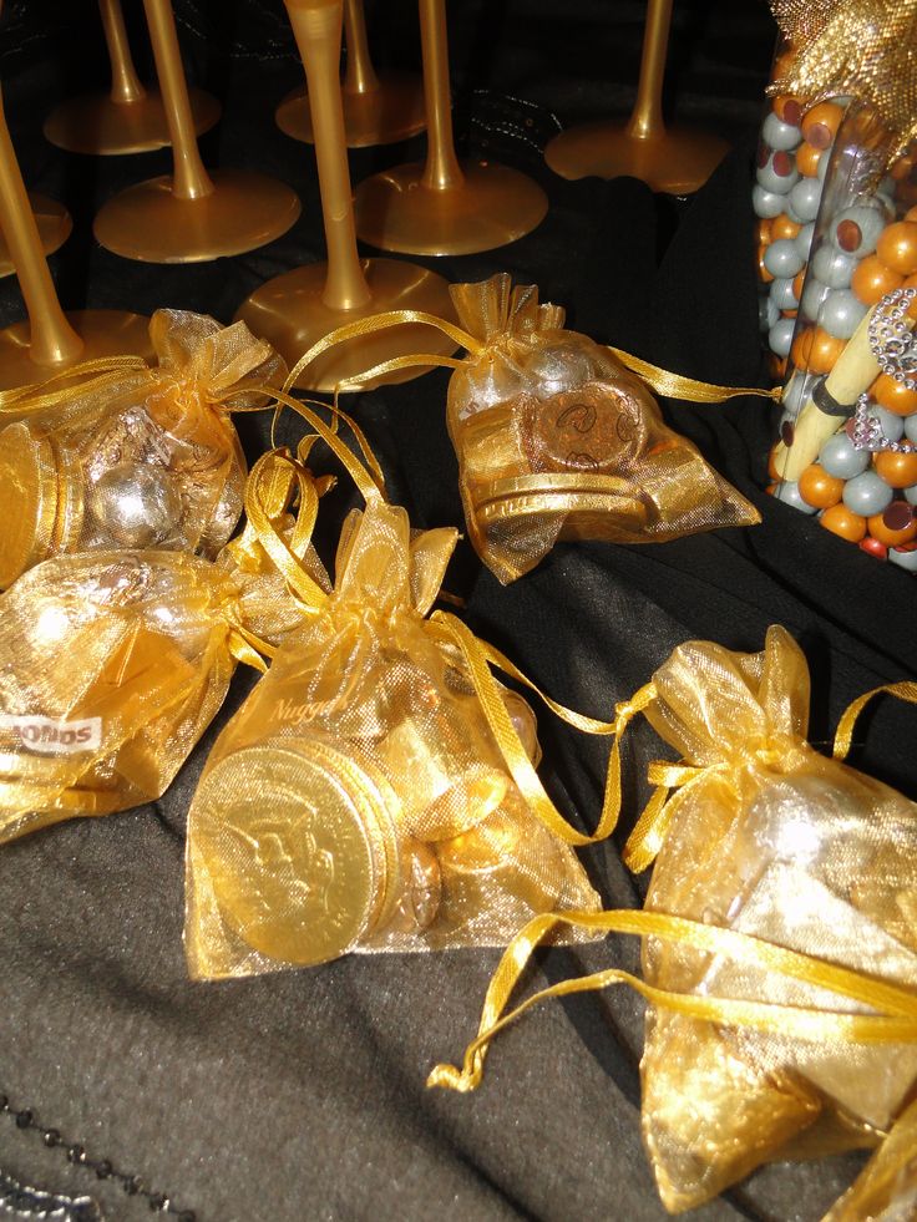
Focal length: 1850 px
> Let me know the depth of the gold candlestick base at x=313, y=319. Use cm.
The gold candlestick base at x=313, y=319 sits 50.3 cm from the camera.
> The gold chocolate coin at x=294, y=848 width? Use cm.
The gold chocolate coin at x=294, y=848 is roughly 4.1 cm across.
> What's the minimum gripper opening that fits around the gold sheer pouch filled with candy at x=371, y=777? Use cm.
The estimated width of the gold sheer pouch filled with candy at x=371, y=777 is 7.2 cm.
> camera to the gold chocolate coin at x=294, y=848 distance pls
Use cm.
The gold chocolate coin at x=294, y=848 is at a depth of 33.8 cm.
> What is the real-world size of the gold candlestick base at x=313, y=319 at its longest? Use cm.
Based on the photo, the length of the gold candlestick base at x=313, y=319 is estimated at 5.9 cm.
